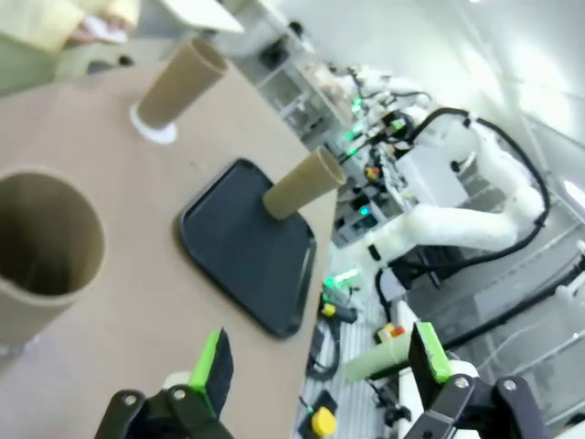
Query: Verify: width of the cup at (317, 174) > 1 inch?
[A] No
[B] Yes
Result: B
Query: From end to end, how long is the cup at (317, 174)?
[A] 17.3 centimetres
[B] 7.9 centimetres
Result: A
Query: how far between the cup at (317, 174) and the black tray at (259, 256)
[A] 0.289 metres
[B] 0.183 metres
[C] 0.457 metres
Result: B
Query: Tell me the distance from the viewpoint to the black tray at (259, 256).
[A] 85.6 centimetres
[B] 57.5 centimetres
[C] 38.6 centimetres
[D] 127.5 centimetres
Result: B
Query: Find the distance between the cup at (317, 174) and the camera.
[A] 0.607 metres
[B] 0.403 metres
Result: A
